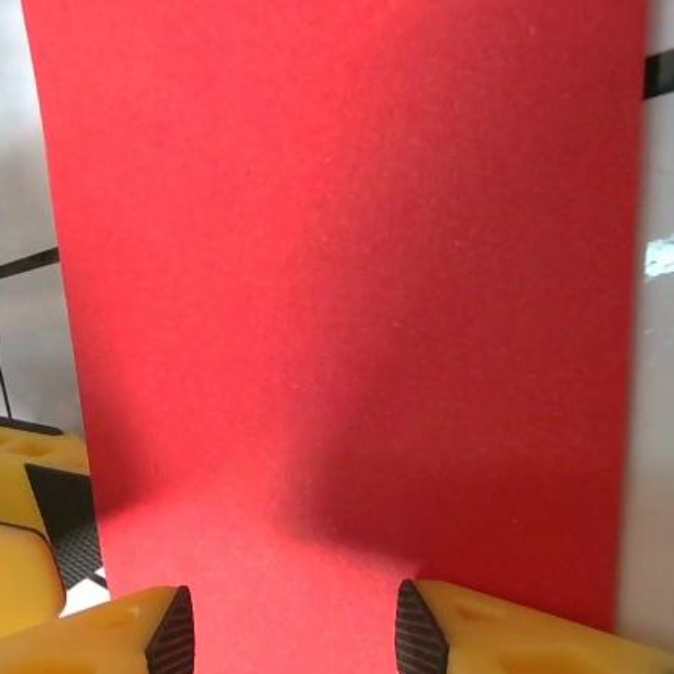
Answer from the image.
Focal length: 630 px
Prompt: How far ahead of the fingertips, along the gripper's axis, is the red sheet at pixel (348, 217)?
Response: Around 20 millimeters to go.

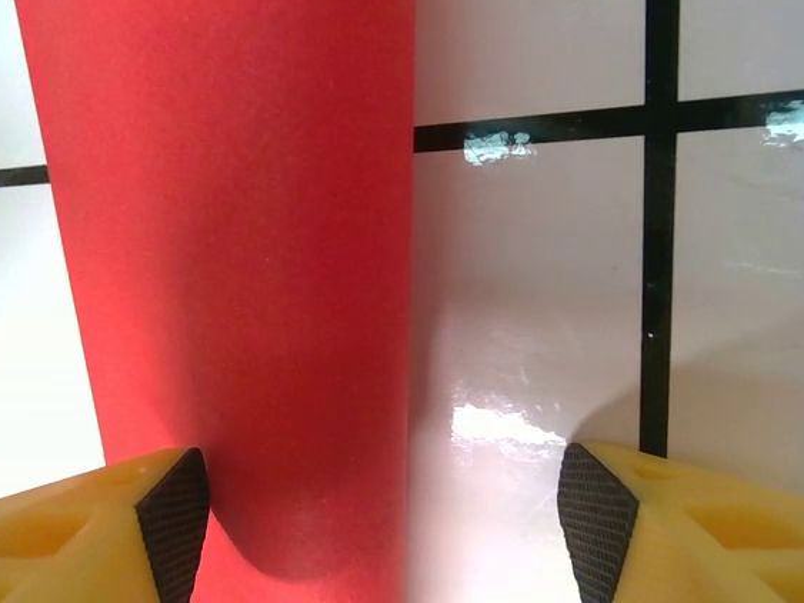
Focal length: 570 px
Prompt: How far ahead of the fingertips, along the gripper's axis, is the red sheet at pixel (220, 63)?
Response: Around 23 millimeters to go.

